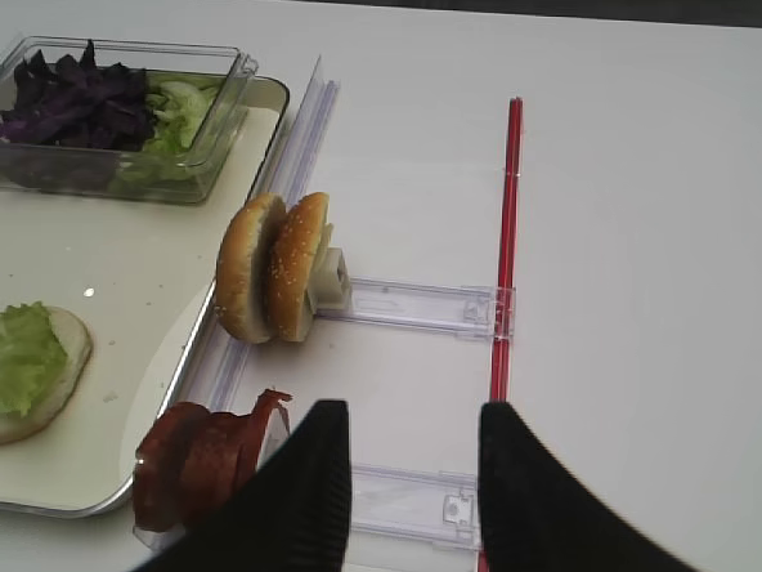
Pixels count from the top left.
1. L/R offset to the lettuce at 32,353 from the tips?
left 21.6 cm
2. How far should I advance the hand so its fingertips are level with the lettuce at 32,353?
~22.1 cm
